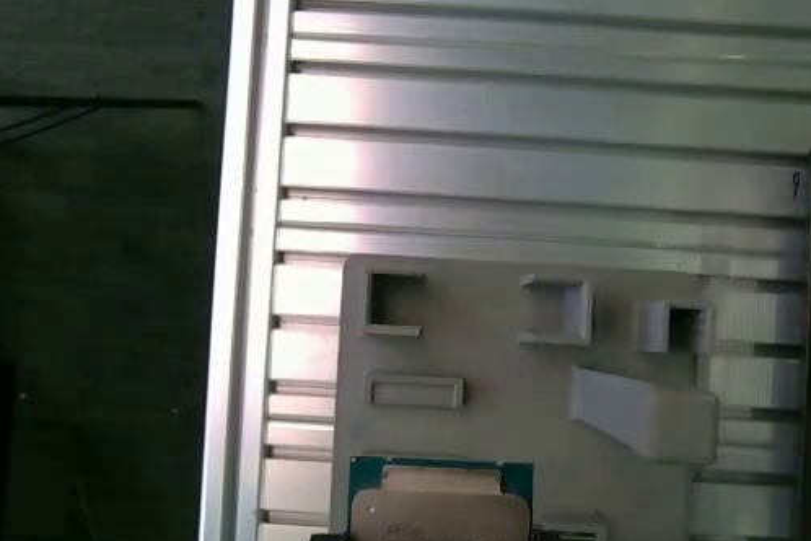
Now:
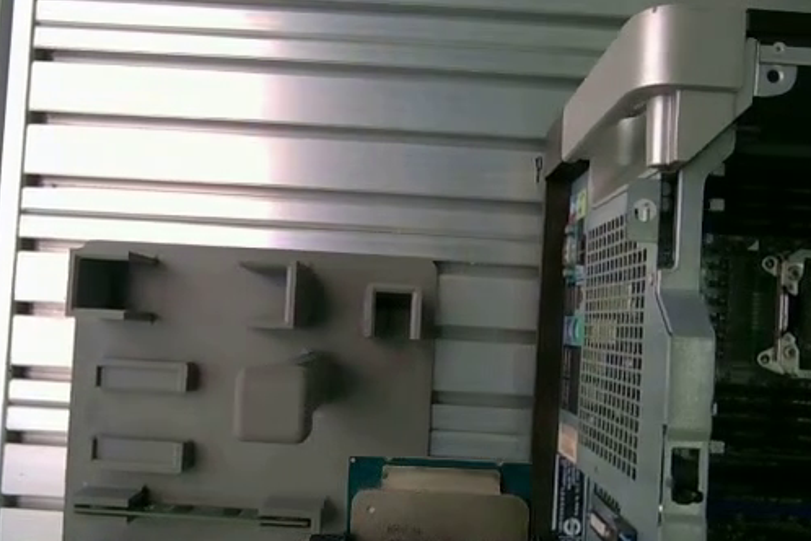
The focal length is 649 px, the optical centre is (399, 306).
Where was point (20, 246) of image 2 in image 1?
[276, 259]
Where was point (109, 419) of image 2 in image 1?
[376, 434]
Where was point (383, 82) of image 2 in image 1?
[643, 97]
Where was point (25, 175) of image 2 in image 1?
[282, 187]
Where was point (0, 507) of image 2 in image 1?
[259, 523]
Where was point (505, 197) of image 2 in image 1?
[764, 213]
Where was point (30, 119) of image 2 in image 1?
[285, 131]
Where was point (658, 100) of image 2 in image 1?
out of view
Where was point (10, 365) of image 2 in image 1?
[268, 380]
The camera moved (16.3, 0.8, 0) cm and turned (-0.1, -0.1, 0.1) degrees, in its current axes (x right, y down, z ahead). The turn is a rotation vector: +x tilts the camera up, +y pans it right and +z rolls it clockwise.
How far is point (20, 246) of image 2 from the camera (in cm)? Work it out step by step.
Match in image 1: (276, 259)
Lens distortion: small
Without the rotation = (276, 259) rotated by (0.1, 0.1, -0.1) degrees = (277, 258)
Shift in x = 277 - 20 = 257 px
Pixels from centre = 277 - 399 = -122 px
Depth = (focal length * move right - pixels from centre * move ahead) / shift = (649 * 16.3 - (-122) * 0) / 257 = (10578.7 - 0) / 257 = 10578.7 / 257 = 41.2 cm
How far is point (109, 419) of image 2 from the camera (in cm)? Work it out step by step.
Match in image 1: (376, 434)
Lens distortion: small
Without the rotation = (376, 434) rotated by (0.1, 0.1, -0.1) degrees = (377, 433)
Shift in x = 377 - 109 = 268 px
Pixels from centre = 377 - 399 = -22 px
Depth = (focal length * move right - pixels from centre * move ahead) / shift = (649 * 16.3 - (-22) * 0) / 268 = (10578.7 - 0) / 268 = 10578.7 / 268 = 39.5 cm
